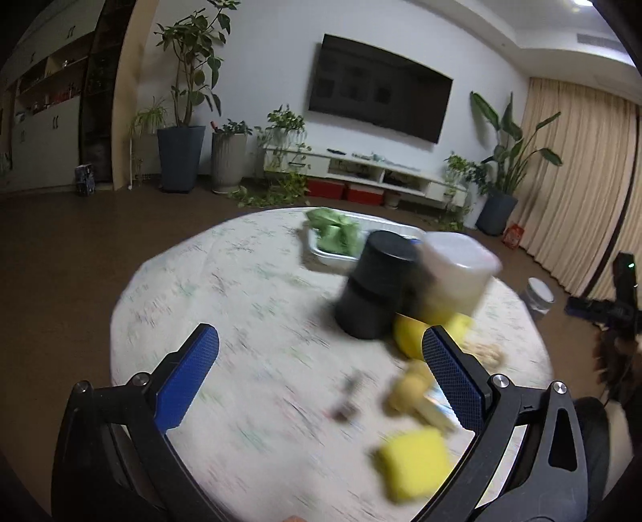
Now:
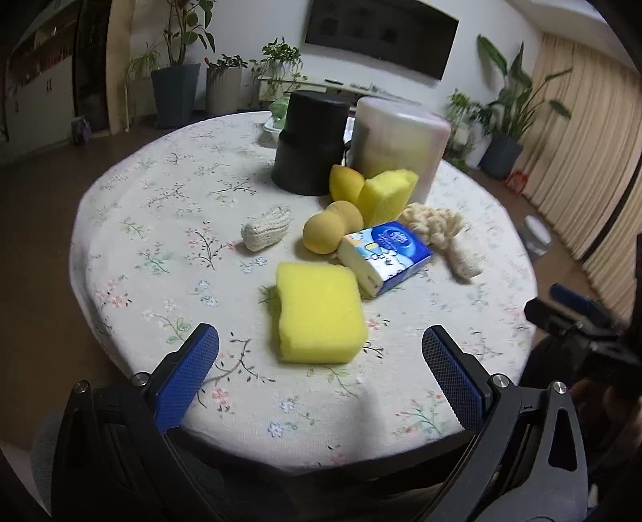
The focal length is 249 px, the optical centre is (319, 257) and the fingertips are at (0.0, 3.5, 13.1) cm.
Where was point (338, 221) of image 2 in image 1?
[421, 386]
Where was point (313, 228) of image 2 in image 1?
[401, 395]
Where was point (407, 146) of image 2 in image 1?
[465, 293]
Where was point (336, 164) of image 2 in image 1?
[401, 314]
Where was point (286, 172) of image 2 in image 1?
[354, 321]
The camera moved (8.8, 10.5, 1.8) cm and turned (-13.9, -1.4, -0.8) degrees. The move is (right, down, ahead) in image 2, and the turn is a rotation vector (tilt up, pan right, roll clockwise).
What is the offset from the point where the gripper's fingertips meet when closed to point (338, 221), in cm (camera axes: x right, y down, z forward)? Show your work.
In image 1: (421, 386)
Lens distortion: too large to triangulate
Depth ≈ 20.7 cm
Right of the camera = (x − centre x) × depth ÷ focal length = (338 − 319) × 20.7 ÷ 249 = 1.6 cm
Down from the camera = (y − centre y) × depth ÷ focal length = (221 − 257) × 20.7 ÷ 249 = -3.0 cm
Offset = (right, down, depth) − fingertips = (1.6, -3.0, 20.7) − (0.0, 3.5, 13.1) = (1.6, -6.5, 7.6) cm
Between the fingers? no
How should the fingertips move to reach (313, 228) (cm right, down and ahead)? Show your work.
In image 1: (401, 395)
Lens distortion: too large to triangulate
Depth ≈ 20.3 cm
Right of the camera = (x − centre x) × depth ÷ focal length = (313 − 319) × 20.3 ÷ 249 = -0.5 cm
Down from the camera = (y − centre y) × depth ÷ focal length = (228 − 257) × 20.3 ÷ 249 = -2.4 cm
Offset = (right, down, depth) − fingertips = (-0.5, -2.4, 20.3) − (0.0, 3.5, 13.1) = (-0.5, -5.9, 7.2) cm
Between the fingers? no
